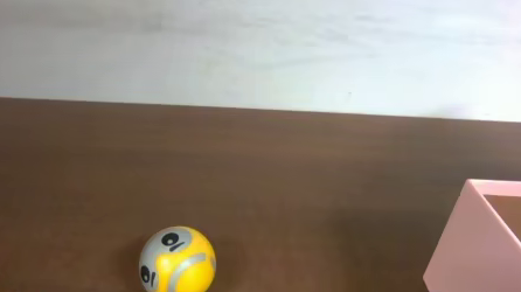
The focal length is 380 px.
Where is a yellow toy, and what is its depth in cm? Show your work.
Pixel: (178, 257)
Endpoints: (139, 265), (215, 265)
Apparent span = 215 − 139 = 76 px
True span ≈ 5.7 cm
Distance = focal length × true span / apparent span = 380 × 5.7 / 76 = 28.5 cm
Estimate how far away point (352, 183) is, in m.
0.445
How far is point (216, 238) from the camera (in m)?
0.363
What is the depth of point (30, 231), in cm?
36.2
